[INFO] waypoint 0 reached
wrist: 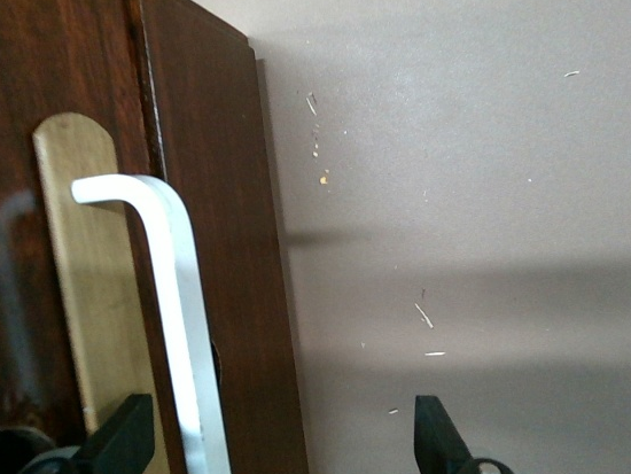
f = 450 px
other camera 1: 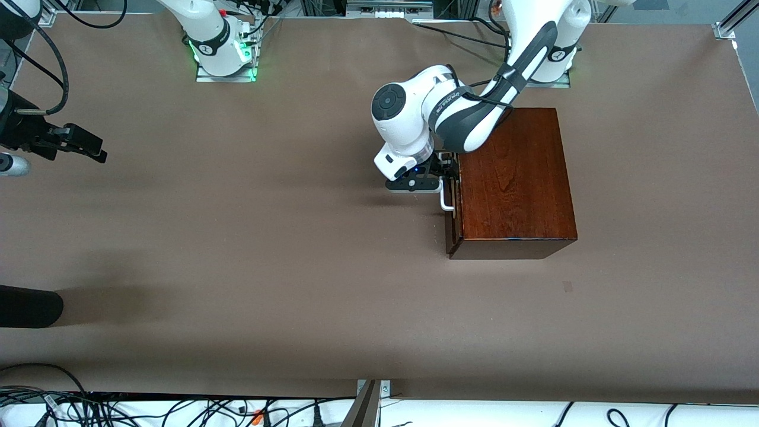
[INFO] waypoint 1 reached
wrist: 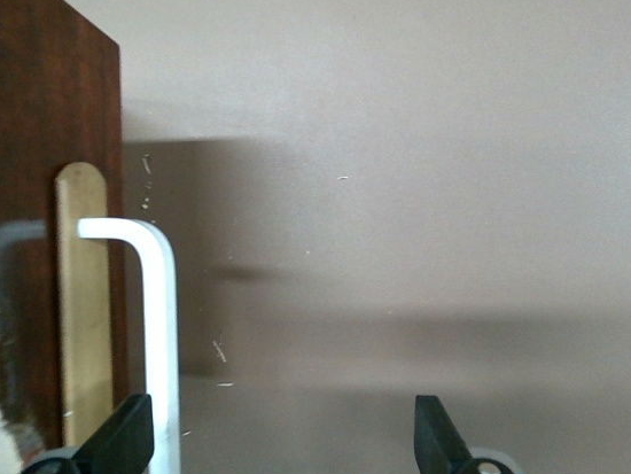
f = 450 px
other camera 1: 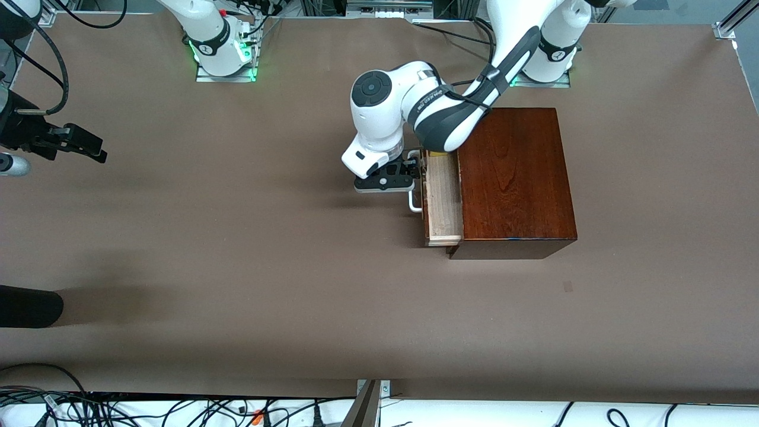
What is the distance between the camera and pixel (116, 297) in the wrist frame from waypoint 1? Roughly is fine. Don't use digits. eighteen centimetres
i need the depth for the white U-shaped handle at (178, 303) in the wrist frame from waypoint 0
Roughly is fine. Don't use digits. thirteen centimetres
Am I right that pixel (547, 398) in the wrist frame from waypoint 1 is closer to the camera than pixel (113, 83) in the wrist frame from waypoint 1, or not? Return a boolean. false
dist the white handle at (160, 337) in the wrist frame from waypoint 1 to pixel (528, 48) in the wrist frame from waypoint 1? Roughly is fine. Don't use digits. twenty-eight centimetres
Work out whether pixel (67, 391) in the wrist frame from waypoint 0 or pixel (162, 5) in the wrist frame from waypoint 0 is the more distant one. pixel (162, 5) in the wrist frame from waypoint 0
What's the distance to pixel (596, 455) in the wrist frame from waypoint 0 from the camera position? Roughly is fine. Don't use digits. twenty-four centimetres
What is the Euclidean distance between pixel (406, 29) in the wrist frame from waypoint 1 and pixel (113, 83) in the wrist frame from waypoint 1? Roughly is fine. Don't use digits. nineteen centimetres
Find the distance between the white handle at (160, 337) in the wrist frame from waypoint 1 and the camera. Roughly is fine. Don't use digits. sixteen centimetres
